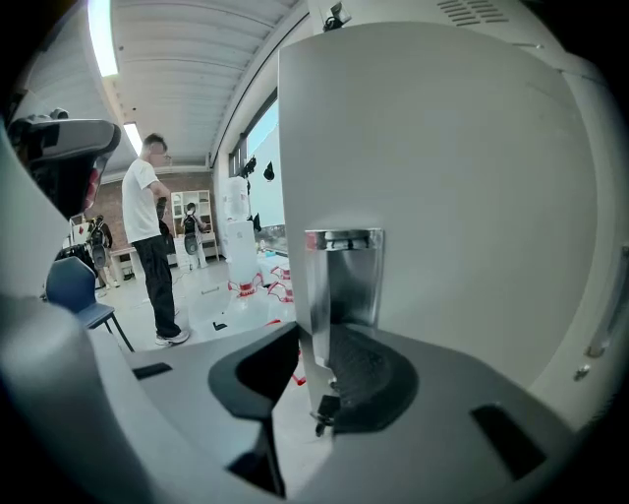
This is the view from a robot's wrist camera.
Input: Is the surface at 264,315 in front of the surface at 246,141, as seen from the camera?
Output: Yes.
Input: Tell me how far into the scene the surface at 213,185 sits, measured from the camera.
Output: 3.32 m.
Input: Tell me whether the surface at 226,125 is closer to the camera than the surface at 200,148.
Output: Yes.
